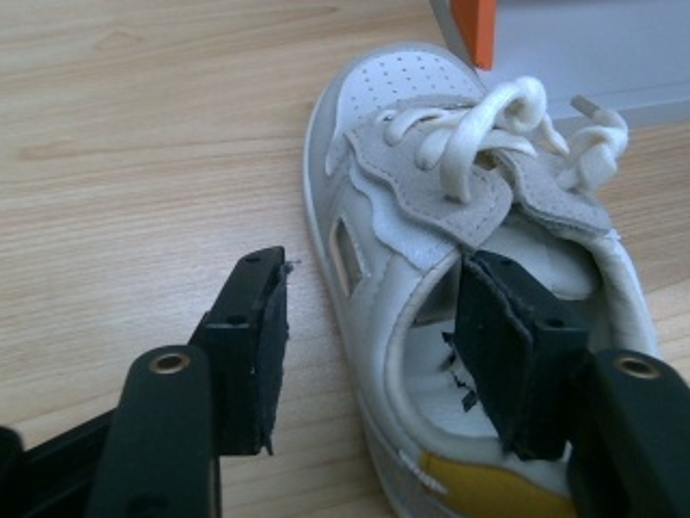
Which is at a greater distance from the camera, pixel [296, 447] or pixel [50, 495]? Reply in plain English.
I'd go with pixel [296, 447].

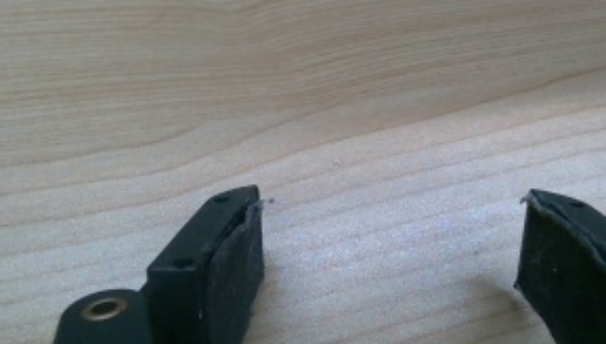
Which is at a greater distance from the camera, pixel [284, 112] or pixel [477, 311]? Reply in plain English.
I'd go with pixel [284, 112].

